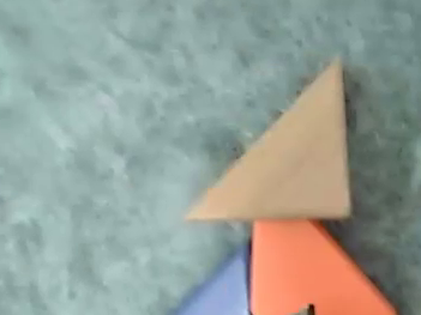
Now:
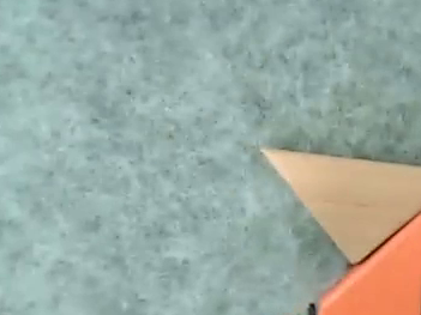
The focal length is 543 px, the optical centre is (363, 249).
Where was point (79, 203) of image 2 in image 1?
out of view
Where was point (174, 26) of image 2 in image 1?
out of view
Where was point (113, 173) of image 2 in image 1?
out of view
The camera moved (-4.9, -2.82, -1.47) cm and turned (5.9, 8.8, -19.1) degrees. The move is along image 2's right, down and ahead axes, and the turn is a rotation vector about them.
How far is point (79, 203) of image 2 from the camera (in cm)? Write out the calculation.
In image 1: out of view, so can't triangulate
Depth by eye: about 12.6 cm
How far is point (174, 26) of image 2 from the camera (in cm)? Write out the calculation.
In image 1: out of view, so can't triangulate
Depth by eye: about 12.3 cm
